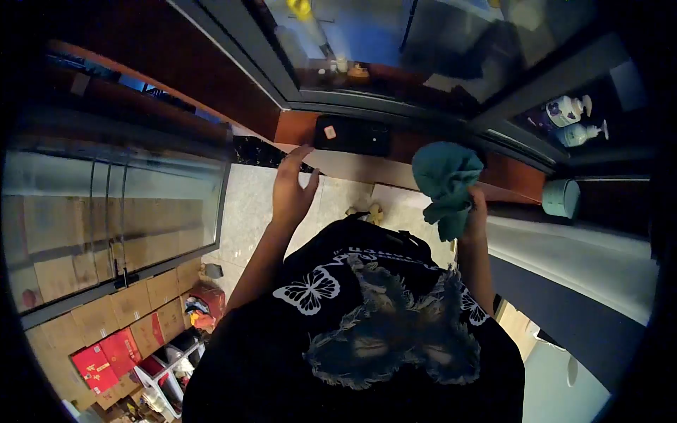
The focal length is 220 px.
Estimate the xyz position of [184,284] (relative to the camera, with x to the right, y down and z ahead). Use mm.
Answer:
(-1175, 583, 1322)

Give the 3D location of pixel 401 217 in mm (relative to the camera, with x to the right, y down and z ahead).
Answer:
(450, 55, 1412)

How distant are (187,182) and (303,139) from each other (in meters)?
1.508

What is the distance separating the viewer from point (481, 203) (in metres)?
0.292

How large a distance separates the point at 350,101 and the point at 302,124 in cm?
12.4

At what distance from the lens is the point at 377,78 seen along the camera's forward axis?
0.427 metres

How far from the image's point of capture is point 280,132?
0.465 metres

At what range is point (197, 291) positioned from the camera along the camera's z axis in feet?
4.615

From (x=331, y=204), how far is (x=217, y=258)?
40.58 inches

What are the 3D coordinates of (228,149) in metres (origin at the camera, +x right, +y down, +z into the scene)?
(-0.801, -0.458, 1.457)

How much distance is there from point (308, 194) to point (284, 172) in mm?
59

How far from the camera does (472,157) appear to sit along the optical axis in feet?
0.943

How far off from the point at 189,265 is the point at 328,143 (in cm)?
157.0

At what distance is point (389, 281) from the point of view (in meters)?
0.209

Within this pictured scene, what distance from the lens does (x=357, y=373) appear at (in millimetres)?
139

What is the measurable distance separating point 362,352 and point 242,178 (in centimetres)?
160.5

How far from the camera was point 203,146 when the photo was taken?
1370 millimetres

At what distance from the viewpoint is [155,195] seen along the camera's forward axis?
1.355m
